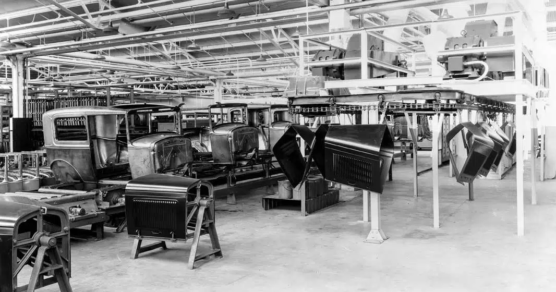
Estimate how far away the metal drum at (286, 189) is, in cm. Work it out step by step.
Endpoints: (285, 179), (285, 199)
Actual span ≈ 36.1 cm
Span in pixels = 199 − 179 = 20 px
Focal length ≈ 490 px
Distance = focal length × actual span ÷ span in pixels = 490 × 36.1 ÷ 20 = 884.5 cm
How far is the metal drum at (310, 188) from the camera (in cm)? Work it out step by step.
Endpoints: (309, 178), (312, 198)
Actual span ≈ 36.7 cm
Span in pixels = √((312 − 309)² + (198 − 178)²) = 20 px
Distance = focal length × actual span ÷ span in pixels = 490 × 36.7 ÷ 20 = 899.1 cm
